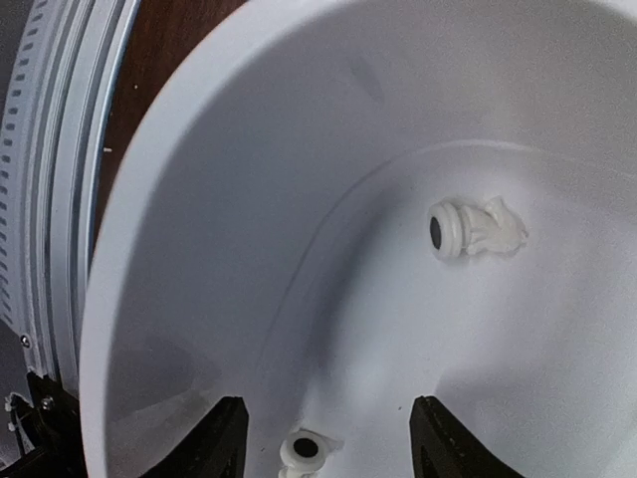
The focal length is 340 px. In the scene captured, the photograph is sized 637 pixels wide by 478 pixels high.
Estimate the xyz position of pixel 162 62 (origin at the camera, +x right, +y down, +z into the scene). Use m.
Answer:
(-0.071, -0.077, 0.123)

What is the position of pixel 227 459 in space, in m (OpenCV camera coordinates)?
(-0.027, 0.062, 0.078)

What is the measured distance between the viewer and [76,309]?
0.503 ft

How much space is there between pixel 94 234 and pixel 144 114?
2.61 inches

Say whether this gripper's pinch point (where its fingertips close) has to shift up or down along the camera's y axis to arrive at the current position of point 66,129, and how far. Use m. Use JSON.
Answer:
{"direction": "up", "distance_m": 0.112}

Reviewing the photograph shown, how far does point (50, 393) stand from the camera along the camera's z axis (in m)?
0.175

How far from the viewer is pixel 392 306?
105 millimetres

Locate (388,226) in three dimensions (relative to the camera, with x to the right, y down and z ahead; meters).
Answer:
(0.019, -0.003, 0.099)

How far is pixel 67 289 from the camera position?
152 millimetres

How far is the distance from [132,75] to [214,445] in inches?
6.00

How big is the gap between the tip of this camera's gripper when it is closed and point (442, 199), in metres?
0.073

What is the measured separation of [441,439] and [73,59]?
0.235 metres

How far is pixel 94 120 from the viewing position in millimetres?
134

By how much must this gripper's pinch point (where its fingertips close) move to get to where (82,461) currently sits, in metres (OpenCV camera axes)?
(-0.190, 0.121, 0.083)

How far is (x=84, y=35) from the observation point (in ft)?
0.430

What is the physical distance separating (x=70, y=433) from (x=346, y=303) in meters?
0.251

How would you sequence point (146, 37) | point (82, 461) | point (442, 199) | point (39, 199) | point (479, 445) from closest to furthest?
1. point (479, 445)
2. point (442, 199)
3. point (146, 37)
4. point (39, 199)
5. point (82, 461)

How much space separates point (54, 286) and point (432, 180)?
0.206 m

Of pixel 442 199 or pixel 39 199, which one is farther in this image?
pixel 39 199

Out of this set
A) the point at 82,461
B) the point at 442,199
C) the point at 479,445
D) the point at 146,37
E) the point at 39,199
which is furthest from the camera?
the point at 82,461

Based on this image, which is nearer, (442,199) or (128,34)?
(442,199)

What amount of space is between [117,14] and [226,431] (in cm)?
19.1

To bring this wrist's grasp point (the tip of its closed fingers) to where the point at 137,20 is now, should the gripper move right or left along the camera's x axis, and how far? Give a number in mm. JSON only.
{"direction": "left", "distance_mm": 92}

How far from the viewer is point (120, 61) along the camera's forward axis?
0.421 feet

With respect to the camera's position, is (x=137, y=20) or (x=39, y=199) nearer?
(x=137, y=20)

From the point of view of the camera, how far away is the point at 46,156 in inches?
5.71

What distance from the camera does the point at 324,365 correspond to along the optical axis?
0.111 meters
